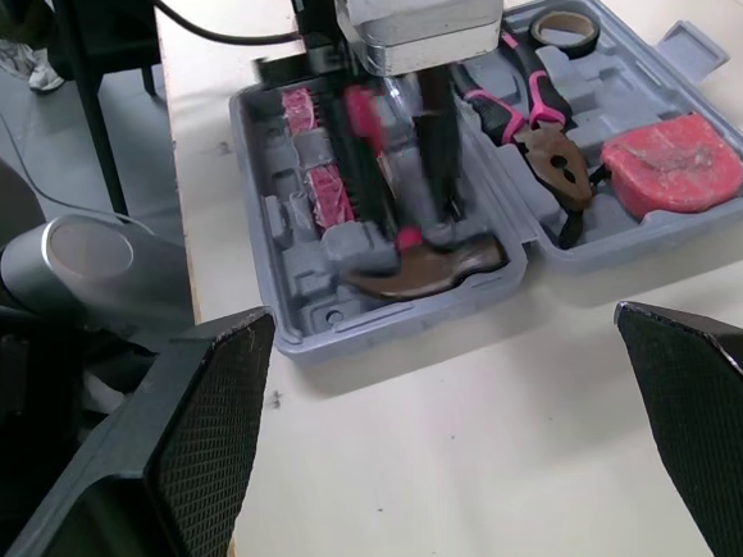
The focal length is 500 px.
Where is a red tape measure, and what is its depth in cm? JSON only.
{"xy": [671, 164], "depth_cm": 24.1}
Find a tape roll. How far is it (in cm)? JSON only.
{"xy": [564, 26], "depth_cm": 33.5}
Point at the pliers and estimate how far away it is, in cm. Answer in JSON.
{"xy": [554, 164], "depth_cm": 26.4}
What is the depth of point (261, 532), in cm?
19.7
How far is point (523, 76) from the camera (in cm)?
30.6
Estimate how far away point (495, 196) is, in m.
0.249
